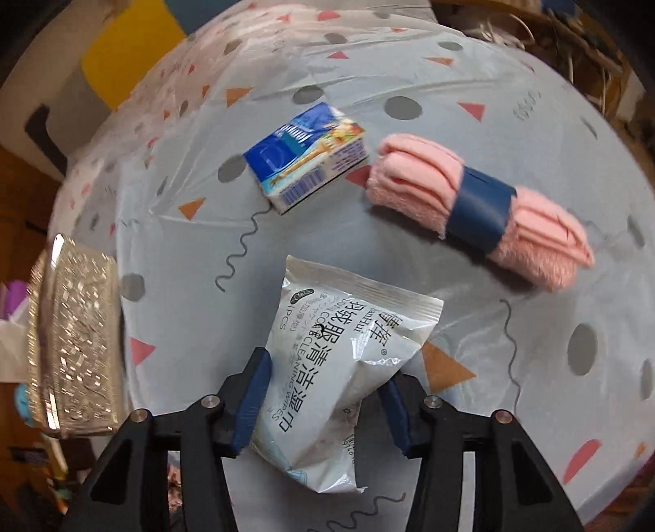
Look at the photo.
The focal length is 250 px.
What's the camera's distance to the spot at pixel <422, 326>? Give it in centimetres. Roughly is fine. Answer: Roughly 9 cm
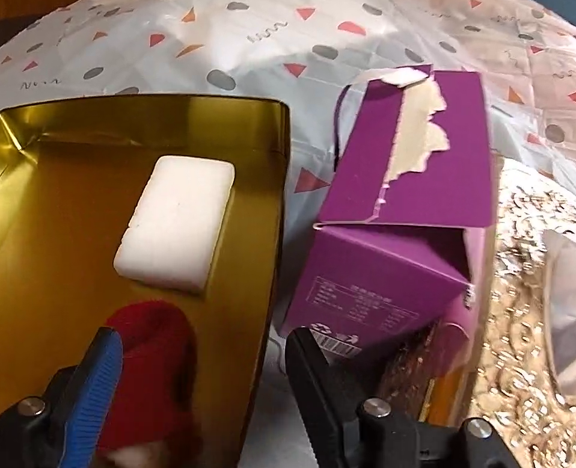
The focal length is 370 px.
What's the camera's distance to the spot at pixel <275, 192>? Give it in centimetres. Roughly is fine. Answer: Roughly 27 cm
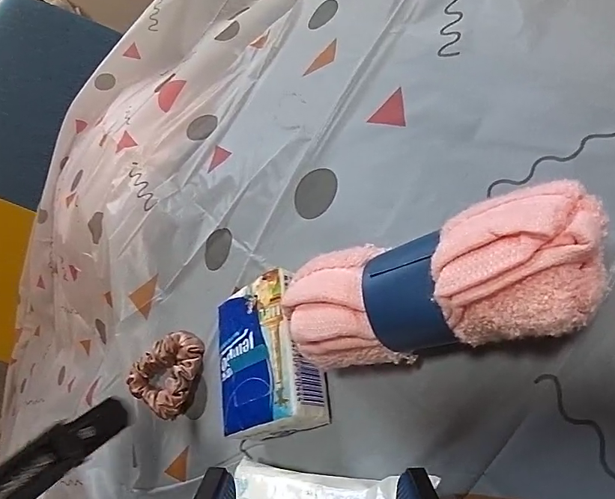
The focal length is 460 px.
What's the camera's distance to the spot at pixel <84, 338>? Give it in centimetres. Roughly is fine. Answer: Roughly 55 cm
